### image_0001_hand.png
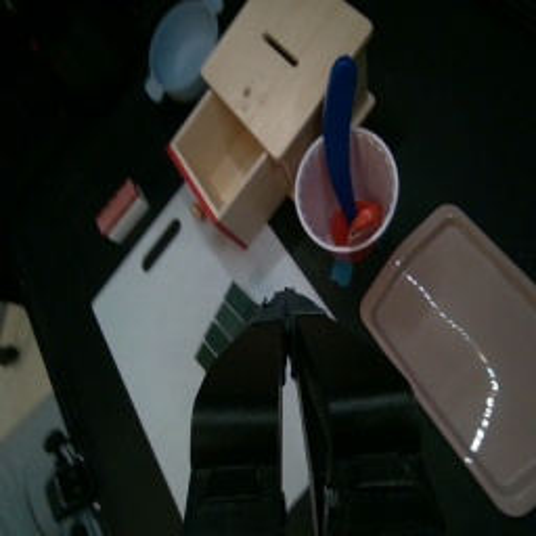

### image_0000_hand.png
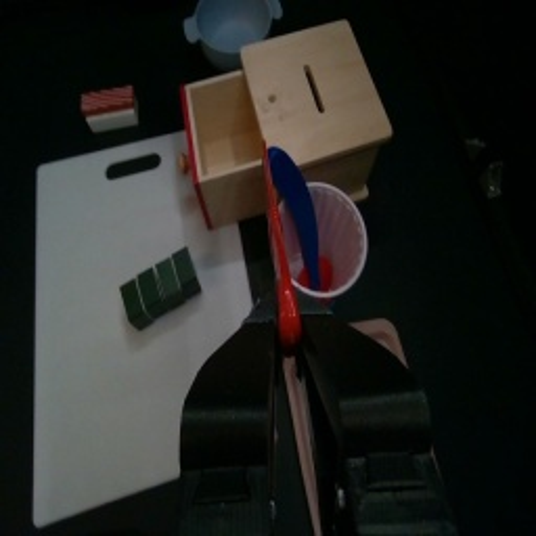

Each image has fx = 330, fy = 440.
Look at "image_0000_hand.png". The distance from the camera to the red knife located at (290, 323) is 10.8 cm.
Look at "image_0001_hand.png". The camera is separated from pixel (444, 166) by 39.7 cm.
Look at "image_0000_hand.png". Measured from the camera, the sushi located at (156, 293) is 39.2 cm away.
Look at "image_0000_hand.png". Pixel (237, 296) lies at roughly 43.1 cm from the camera.
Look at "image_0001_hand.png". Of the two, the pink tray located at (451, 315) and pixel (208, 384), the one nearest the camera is pixel (208, 384).
